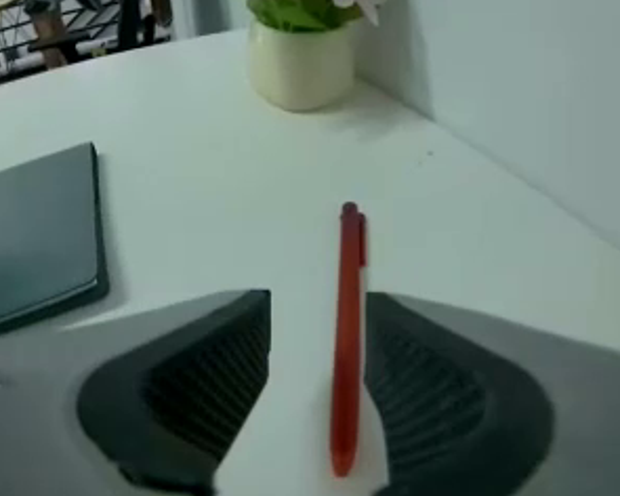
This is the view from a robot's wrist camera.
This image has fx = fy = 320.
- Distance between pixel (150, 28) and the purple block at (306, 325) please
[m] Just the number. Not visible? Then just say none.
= none
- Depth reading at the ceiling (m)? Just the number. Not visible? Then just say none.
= none
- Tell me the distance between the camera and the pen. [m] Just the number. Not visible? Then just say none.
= 0.17
